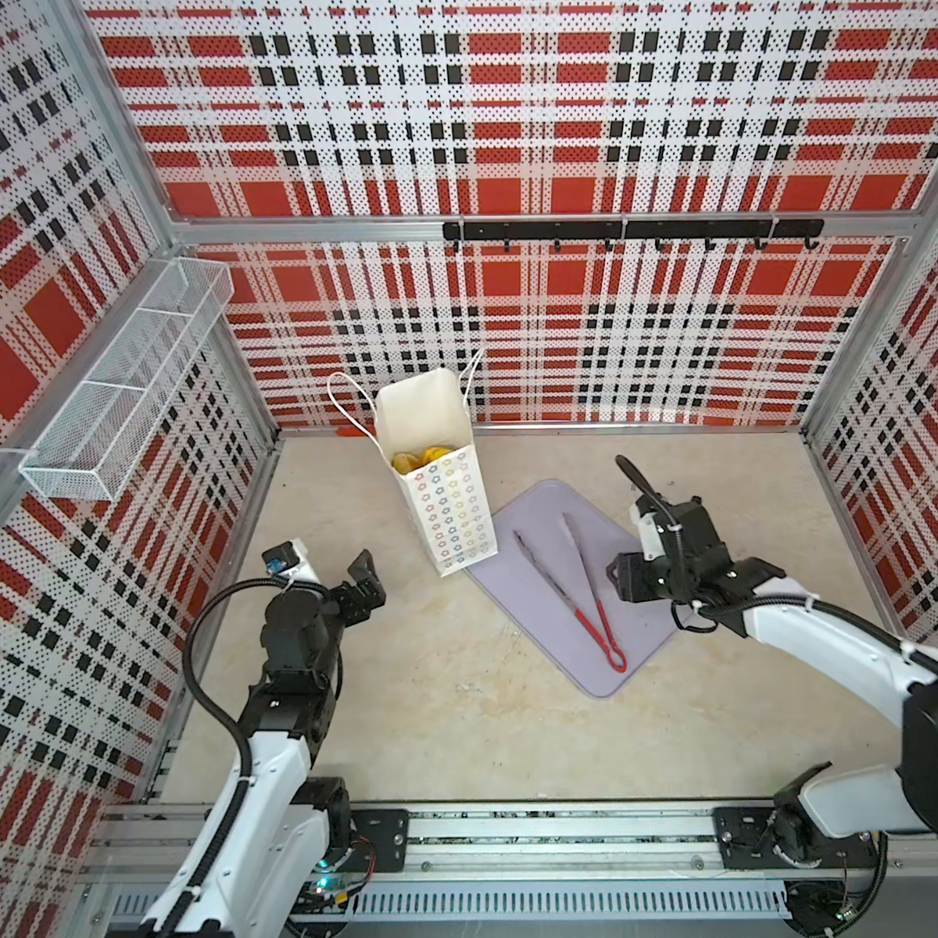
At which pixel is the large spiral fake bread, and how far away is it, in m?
(406, 462), 0.975 m
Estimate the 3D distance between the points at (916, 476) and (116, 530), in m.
1.247
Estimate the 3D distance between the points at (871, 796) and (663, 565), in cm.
31.8
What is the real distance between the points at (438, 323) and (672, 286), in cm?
43.4
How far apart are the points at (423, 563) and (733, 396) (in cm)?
74.5
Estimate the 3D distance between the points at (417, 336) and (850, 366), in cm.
83.8
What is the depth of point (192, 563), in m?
0.996
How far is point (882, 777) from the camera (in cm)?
52.2
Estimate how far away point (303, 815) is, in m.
0.626
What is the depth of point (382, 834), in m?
0.751
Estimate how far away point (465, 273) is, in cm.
99.7
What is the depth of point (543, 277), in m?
1.009
